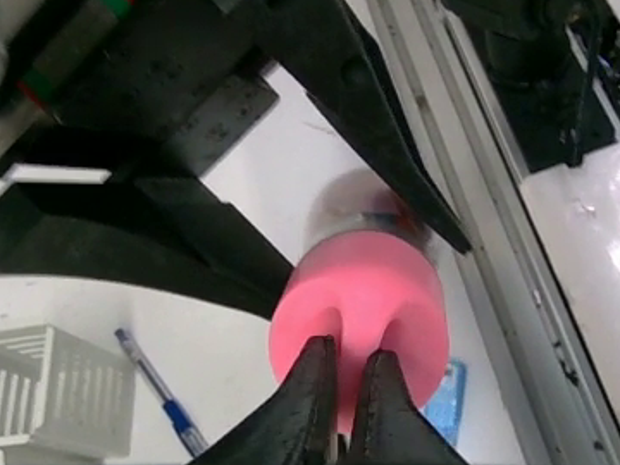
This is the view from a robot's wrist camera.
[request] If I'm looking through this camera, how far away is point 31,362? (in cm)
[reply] About 54 cm.
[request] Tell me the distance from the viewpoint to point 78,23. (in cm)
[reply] It's about 14 cm away.
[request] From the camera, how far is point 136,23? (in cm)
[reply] About 14 cm from the camera.
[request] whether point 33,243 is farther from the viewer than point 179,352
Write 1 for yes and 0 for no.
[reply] 0
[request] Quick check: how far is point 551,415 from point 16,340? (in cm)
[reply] approx 38 cm
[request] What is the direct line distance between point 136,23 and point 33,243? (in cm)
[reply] Just about 5 cm.
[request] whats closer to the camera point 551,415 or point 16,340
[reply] Point 551,415 is the nearer one.
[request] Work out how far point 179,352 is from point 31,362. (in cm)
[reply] Just about 11 cm.
